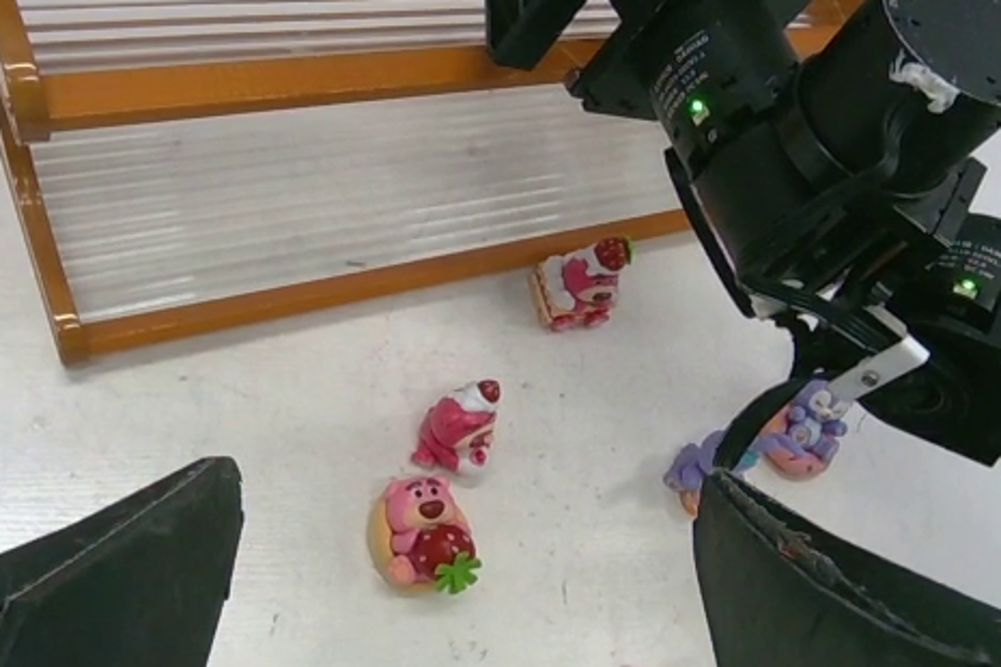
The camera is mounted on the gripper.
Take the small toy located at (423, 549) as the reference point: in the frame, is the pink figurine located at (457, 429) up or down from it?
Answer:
up
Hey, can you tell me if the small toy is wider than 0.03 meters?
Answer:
yes
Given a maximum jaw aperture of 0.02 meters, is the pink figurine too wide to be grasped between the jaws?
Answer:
yes
